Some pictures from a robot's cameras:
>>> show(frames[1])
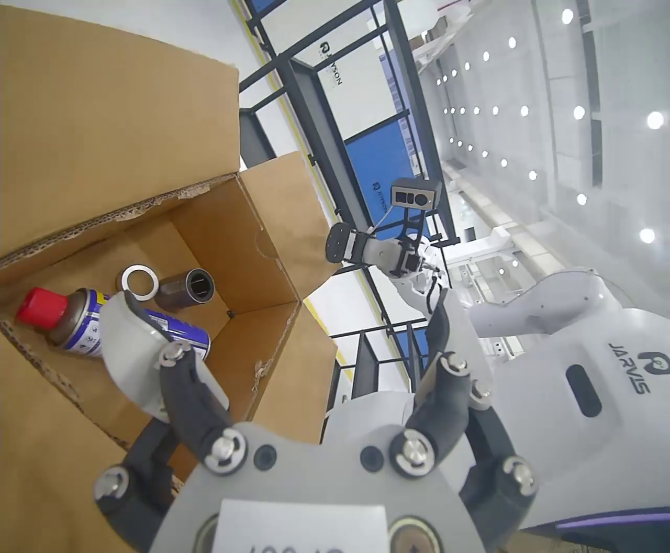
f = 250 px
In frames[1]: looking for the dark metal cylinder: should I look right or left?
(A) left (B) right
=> (A)
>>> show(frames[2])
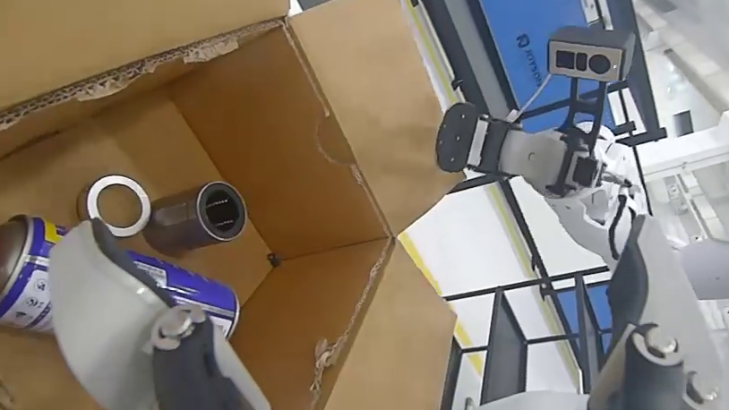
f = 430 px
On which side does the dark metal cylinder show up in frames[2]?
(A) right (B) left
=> (B)
